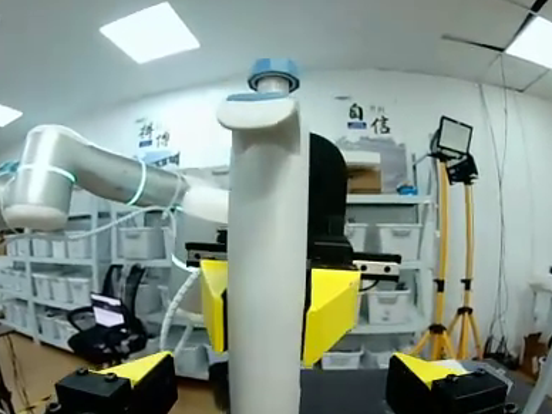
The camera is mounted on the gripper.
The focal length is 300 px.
Which has the lower depth value, point (174, 40) or point (137, 224)?
Should be point (174, 40).
What's the depth of point (265, 340) in this frame?
That's 0.08 metres.
Let me check the distance from point (137, 224) to point (265, 340).
It's about 2.81 metres.
